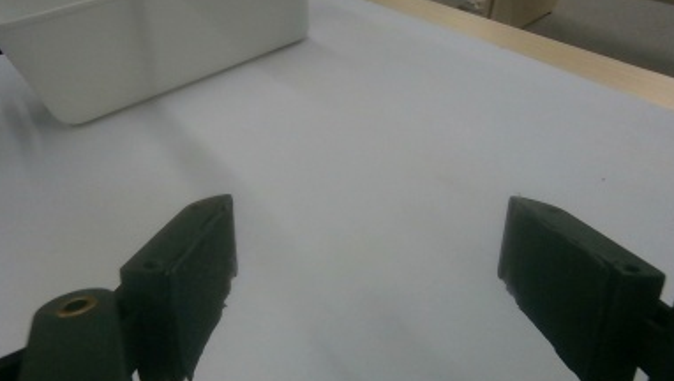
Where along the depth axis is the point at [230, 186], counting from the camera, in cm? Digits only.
27
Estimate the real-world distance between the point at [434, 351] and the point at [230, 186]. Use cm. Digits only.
17
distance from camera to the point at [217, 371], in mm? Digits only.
184
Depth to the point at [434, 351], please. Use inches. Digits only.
7
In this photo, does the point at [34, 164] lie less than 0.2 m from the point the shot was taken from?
No.
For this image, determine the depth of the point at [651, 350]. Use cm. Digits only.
7
